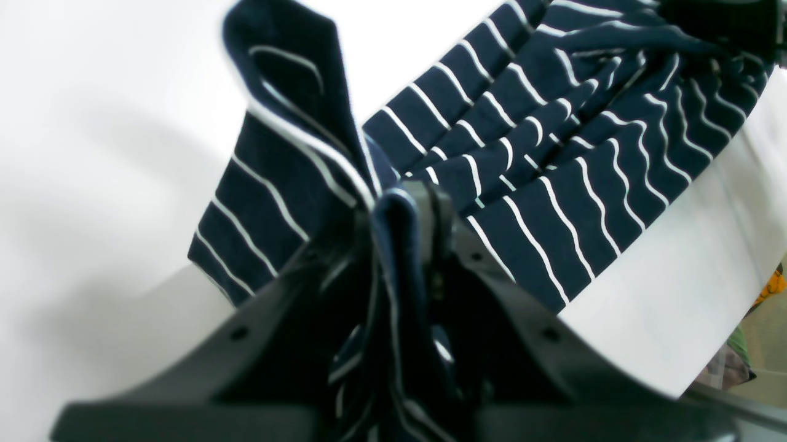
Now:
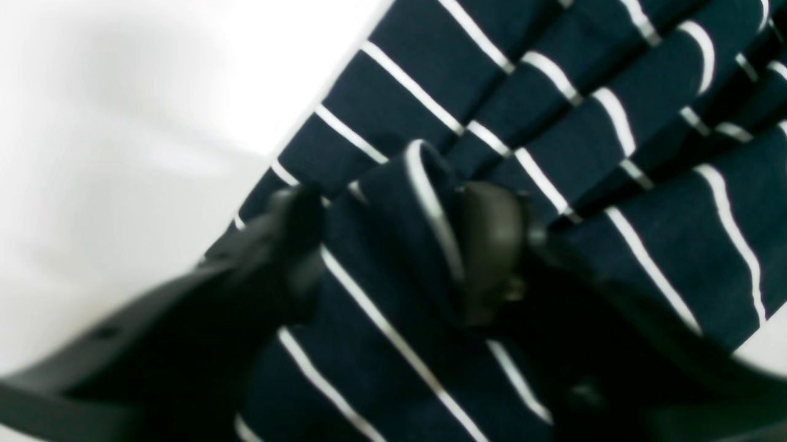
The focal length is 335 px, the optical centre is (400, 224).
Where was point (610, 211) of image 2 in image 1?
[504, 197]
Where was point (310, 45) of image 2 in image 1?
[353, 103]
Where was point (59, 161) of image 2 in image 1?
[187, 140]
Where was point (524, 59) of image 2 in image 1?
[456, 124]
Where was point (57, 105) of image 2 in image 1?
[200, 110]
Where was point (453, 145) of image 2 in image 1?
[421, 160]
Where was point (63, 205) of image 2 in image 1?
[176, 167]
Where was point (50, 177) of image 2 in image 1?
[176, 148]
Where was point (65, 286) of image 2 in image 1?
[149, 222]
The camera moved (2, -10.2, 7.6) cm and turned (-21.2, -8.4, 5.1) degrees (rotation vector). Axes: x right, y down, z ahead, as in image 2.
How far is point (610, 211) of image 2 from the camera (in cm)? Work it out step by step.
Match in image 1: (504, 197)
Lens distortion: small
With the camera's turn undone = (504, 197) rotated by (21.2, 8.4, -5.1) degrees = (568, 42)
Disparity in y = 42 - 211 = -169 px
Pixels from centre = 42 - 224 = -182 px
Depth = (focal length · move down - pixels from centre · move ahead) / disparity = (335 · (-10.2) - (-182) · 7.6) / (-169) = (-3417 - (-1383.2)) / (-169) = -2033.8 / (-169) = 12.0 cm
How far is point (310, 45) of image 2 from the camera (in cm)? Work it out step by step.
Match in image 1: (353, 103)
Lens distortion: small
With the camera's turn undone = (353, 103) rotated by (21.2, 8.4, -5.1) degrees = (378, -60)
Disparity in y = -60 - 45 = -105 px
Pixels from centre = -60 - 224 = -284 px
Depth = (focal length · move down - pixels from centre · move ahead) / disparity = (335 · (-10.2) - (-284) · 7.6) / (-105) = (-3417 - (-2158.4)) / (-105) = -1258.6 / (-105) = 12.0 cm
